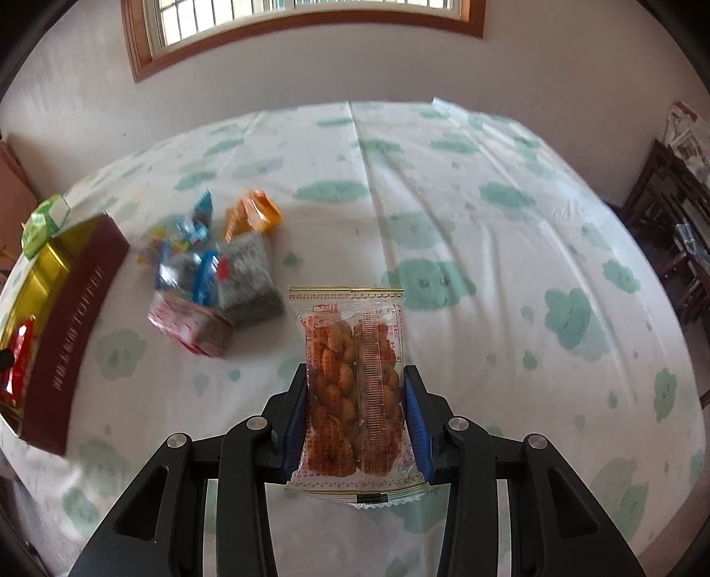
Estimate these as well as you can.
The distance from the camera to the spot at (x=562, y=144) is 38.2 inches.
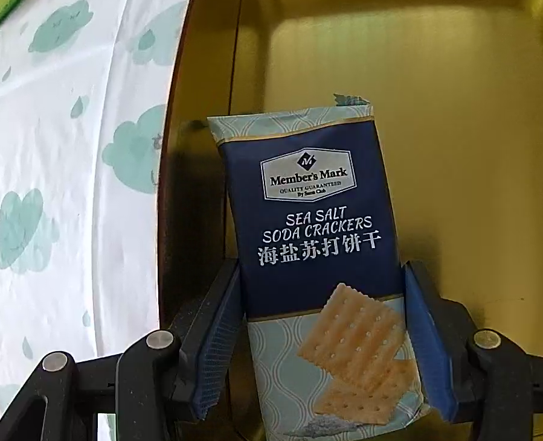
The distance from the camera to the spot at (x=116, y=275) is 6.7 inches.
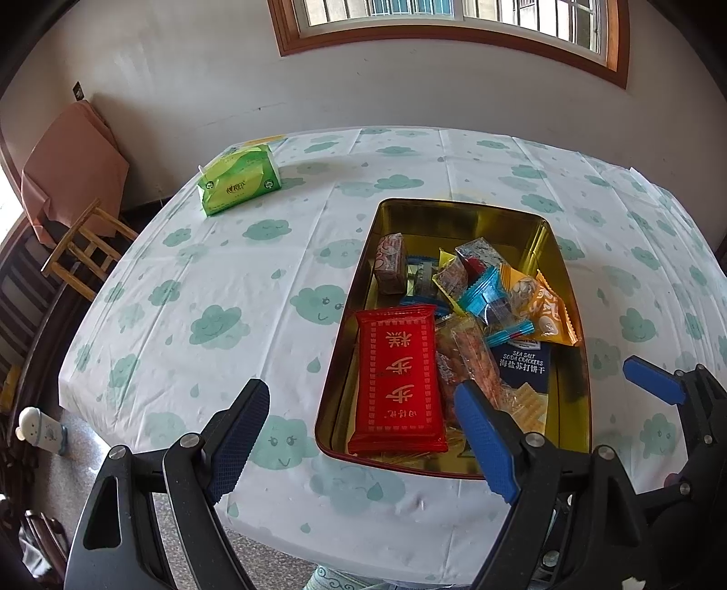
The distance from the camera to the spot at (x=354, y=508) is 6.2 inches.
